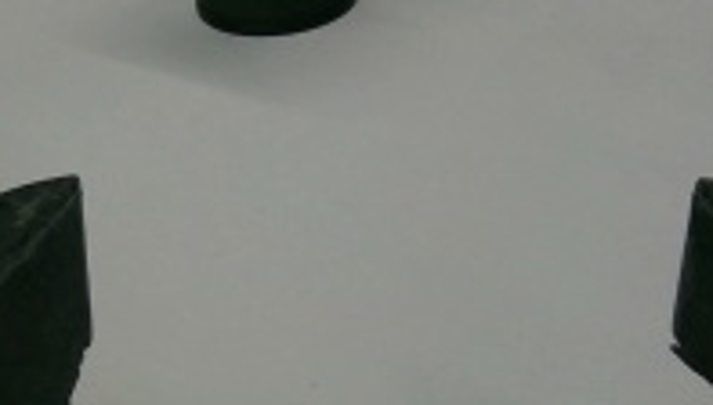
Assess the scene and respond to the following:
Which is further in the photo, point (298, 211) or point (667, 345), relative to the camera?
point (298, 211)

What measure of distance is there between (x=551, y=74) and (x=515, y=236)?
10.3cm

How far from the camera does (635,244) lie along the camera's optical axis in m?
0.250

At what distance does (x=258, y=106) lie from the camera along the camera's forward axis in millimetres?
323

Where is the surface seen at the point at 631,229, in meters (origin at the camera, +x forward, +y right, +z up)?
(0.255, 0.087, -0.008)

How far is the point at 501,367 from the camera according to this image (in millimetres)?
216

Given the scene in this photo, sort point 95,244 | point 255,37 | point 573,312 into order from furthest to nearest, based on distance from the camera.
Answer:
point 255,37
point 95,244
point 573,312

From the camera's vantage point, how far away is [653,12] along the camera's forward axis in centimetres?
36.7

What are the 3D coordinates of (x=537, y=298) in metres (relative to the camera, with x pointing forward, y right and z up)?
(0.235, 0.053, -0.028)

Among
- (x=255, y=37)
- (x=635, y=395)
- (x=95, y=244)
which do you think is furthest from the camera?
(x=255, y=37)

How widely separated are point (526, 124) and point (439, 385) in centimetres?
12.7

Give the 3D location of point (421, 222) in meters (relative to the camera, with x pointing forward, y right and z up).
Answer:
(0.262, 0.021, -0.006)

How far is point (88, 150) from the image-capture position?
30.5cm

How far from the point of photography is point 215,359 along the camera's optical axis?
0.728 feet

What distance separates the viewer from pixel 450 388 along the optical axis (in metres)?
0.211

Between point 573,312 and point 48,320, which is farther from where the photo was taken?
point 573,312

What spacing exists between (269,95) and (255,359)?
0.140 m

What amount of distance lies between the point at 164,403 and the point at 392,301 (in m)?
0.071

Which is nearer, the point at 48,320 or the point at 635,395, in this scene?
the point at 48,320

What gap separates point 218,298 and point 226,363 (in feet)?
0.085

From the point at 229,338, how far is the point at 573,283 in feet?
0.337

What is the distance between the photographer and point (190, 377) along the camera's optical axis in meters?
0.218

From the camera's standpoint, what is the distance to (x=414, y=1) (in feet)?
1.277
